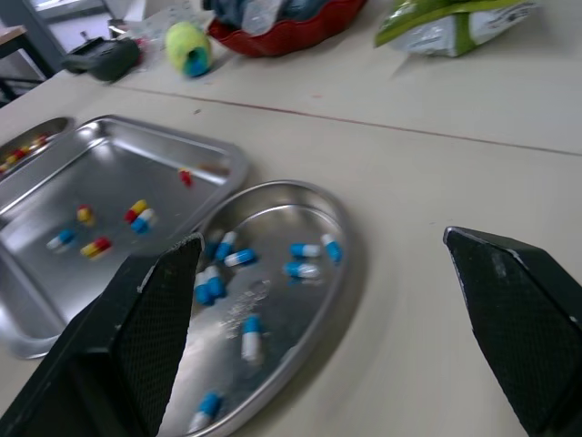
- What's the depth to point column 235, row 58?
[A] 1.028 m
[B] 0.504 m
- [B] 0.504 m
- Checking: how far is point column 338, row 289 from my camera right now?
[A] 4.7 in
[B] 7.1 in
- [B] 7.1 in
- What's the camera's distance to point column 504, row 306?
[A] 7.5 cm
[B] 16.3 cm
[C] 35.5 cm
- [A] 7.5 cm
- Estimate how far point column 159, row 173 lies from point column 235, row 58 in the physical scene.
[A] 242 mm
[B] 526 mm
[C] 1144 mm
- [A] 242 mm
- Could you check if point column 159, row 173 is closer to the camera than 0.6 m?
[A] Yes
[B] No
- [A] Yes
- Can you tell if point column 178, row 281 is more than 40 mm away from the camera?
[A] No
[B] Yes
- [B] Yes
